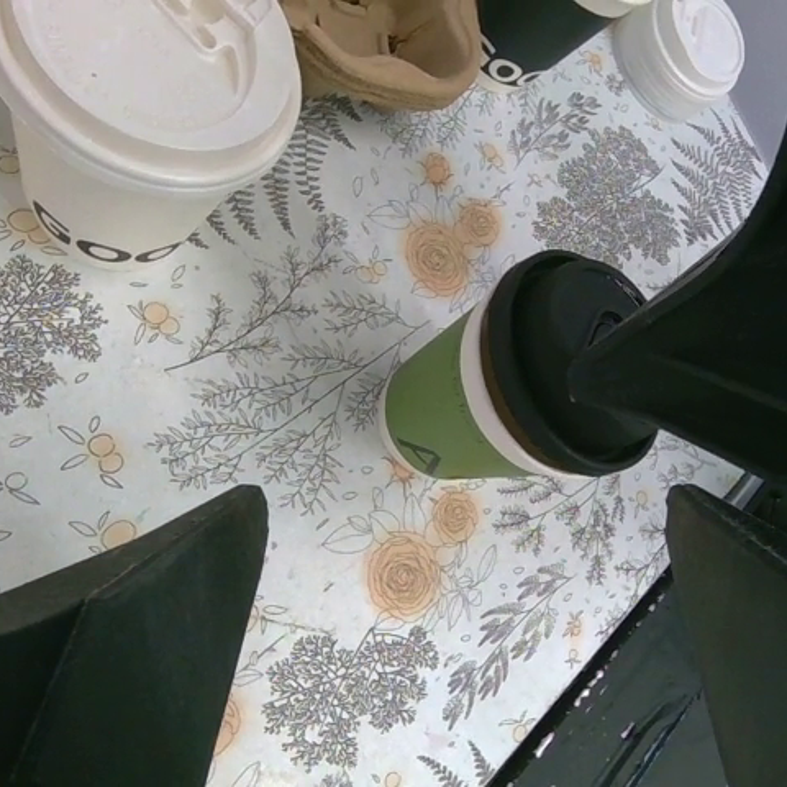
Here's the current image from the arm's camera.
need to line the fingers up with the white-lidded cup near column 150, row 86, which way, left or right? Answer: Left
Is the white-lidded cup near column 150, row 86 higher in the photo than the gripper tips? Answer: Yes
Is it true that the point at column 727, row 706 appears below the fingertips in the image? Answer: Yes
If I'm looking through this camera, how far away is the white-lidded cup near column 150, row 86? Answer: 20.2 cm
